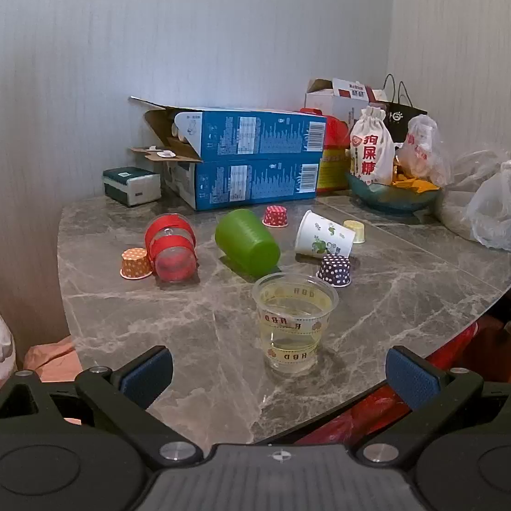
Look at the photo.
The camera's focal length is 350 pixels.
If the robot exchanged the positions of the white paper cup at pixel (325, 237) and the green cup at pixel (247, 242), would the white paper cup at pixel (325, 237) appear on the right or left of the green cup at pixel (247, 242)? -> left
Is the right half of the image free of the bowl at pixel (394, 195)? -> no
If the white paper cup at pixel (325, 237) and the green cup at pixel (247, 242) were packed into a tray keeping their left-to-right order from the photo, which end would the white paper cup at pixel (325, 237) go in, left or right? -> right
Which vertical line of a 3x3 composition grid lies farther from the bowl at pixel (394, 195): left or right? -> left
